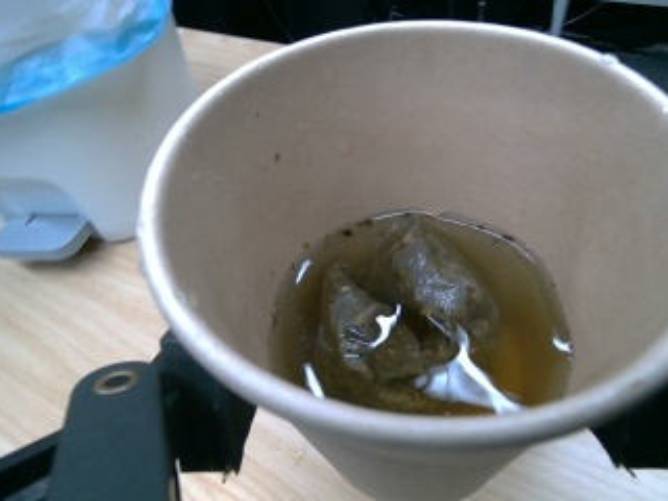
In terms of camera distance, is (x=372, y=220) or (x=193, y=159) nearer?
(x=193, y=159)

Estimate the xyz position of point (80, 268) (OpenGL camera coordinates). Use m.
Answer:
(-0.199, -0.014, -0.371)

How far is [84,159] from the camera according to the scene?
324 millimetres

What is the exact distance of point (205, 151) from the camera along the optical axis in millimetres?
80

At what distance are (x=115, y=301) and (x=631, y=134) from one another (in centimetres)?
34.5

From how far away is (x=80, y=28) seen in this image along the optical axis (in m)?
0.269

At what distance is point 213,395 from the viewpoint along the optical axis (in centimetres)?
7.3

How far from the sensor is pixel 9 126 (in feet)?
0.962

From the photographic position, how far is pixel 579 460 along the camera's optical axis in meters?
0.228

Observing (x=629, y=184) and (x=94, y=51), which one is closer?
(x=629, y=184)

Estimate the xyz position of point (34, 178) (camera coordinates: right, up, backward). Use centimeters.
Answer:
(-20.9, 5.0, -33.2)

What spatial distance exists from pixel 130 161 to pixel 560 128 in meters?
0.325

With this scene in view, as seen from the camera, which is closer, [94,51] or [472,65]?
[472,65]

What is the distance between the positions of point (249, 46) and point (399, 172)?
0.579 meters

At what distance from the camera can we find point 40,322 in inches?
13.32

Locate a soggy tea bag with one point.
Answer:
[416,303]

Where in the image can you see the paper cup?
(426, 259)

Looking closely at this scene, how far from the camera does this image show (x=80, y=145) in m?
0.316

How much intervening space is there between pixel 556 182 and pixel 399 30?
46 millimetres
